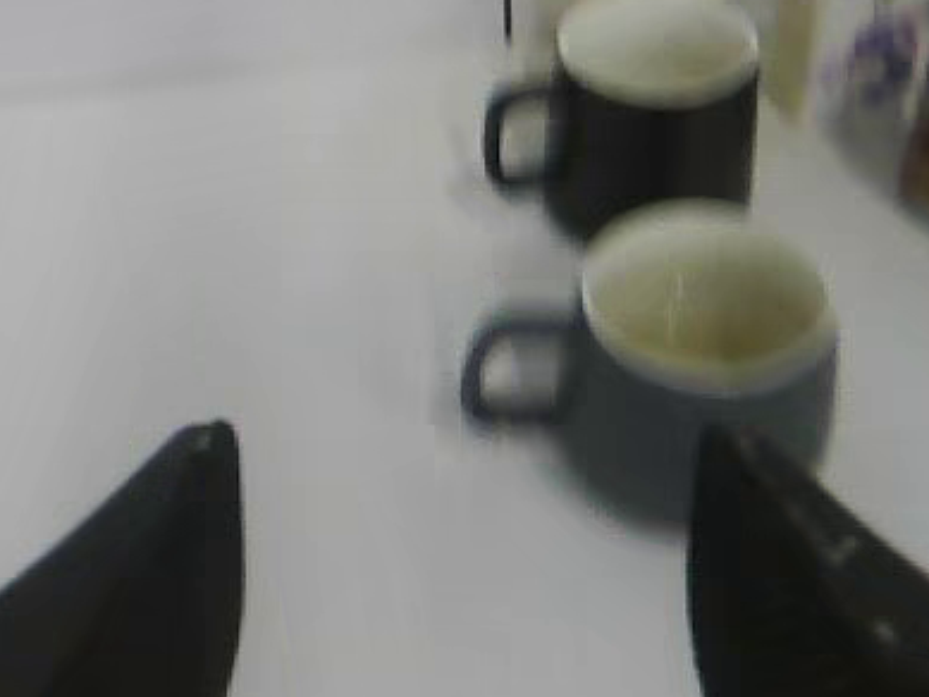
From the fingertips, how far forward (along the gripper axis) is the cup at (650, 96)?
333 millimetres more.
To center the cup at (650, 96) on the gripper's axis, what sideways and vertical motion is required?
It's 77 millimetres to the right and 50 millimetres down in the gripper's frame.
